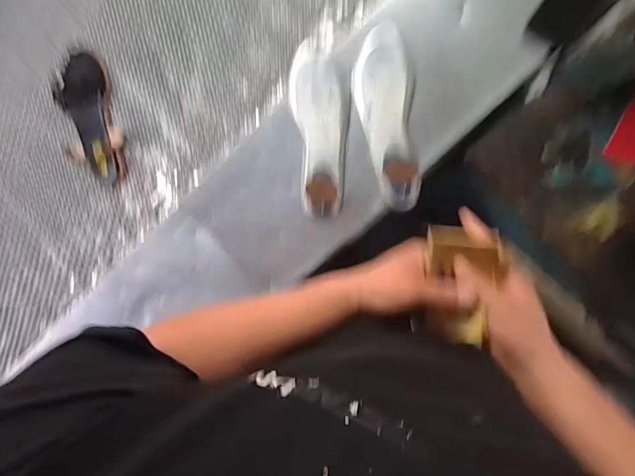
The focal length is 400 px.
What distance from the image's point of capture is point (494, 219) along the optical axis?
67.1cm

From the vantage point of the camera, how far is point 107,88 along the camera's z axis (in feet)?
2.250

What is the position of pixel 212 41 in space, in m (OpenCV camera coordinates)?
(-0.183, -0.341, 0.678)

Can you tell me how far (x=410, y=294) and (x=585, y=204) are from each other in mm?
408

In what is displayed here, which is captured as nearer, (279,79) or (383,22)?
(383,22)

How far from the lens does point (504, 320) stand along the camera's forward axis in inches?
16.40

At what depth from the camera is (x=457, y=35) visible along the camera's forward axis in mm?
610

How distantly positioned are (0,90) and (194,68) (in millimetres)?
404

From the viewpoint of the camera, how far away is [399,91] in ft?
2.029

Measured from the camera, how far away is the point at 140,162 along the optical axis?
696mm

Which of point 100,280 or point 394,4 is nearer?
point 394,4

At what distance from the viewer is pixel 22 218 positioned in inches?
29.14

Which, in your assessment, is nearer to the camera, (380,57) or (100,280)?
(380,57)

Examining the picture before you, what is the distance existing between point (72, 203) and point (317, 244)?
1.547ft

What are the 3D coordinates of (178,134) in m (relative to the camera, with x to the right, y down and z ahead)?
(-0.247, -0.184, 0.692)

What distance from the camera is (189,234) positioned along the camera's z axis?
67.5 centimetres

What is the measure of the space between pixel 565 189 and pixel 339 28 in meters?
0.441

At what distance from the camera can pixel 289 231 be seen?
643mm

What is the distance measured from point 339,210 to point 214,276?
0.778 feet

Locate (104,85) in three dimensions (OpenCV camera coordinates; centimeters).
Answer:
(-37.9, -27.0, 68.4)

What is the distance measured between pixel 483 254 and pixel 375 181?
0.841 feet
